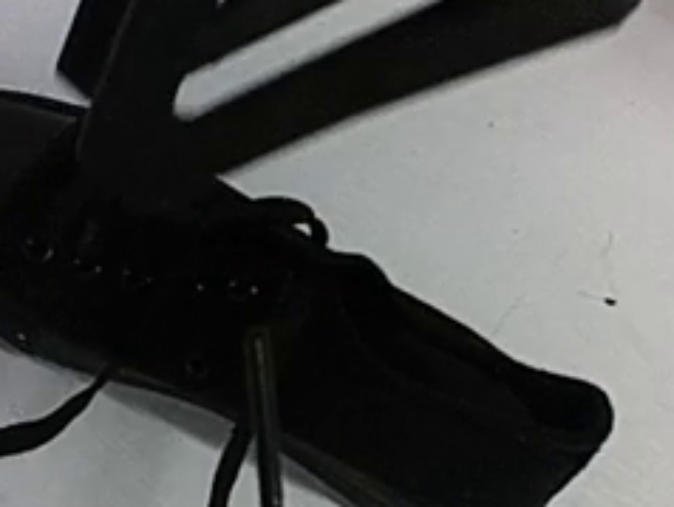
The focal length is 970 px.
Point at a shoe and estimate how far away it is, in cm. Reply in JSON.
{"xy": [434, 431], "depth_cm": 28.2}
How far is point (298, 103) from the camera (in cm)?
13.2
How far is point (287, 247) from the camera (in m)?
0.296
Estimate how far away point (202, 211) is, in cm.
31.3
